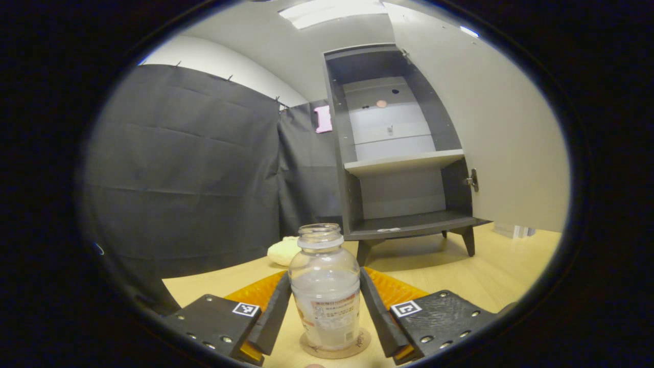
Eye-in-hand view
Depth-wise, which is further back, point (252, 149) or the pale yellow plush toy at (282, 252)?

point (252, 149)

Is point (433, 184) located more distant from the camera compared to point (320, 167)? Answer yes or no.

No.

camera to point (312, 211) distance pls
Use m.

1.020

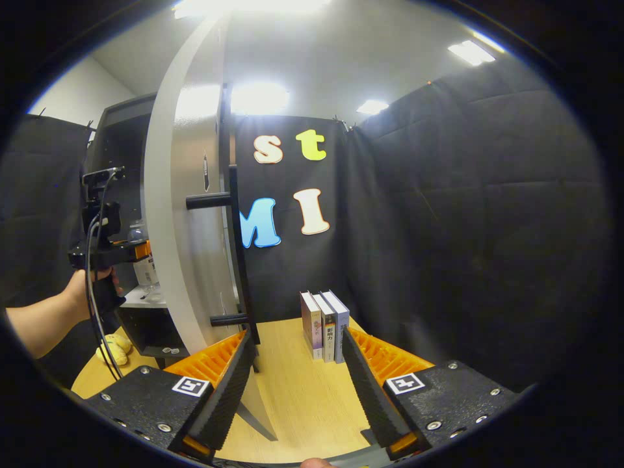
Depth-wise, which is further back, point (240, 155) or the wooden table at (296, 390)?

point (240, 155)

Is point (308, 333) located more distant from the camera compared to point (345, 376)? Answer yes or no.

Yes.

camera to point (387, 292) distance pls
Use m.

0.953

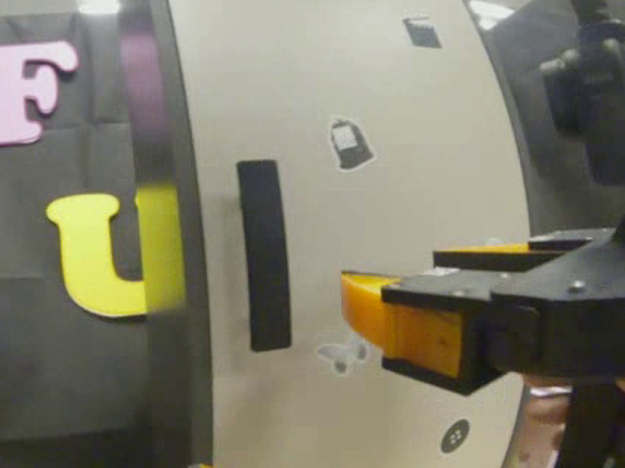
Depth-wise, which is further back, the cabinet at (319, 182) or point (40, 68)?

point (40, 68)

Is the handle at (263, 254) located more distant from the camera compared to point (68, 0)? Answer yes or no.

No.

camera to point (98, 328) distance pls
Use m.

0.821

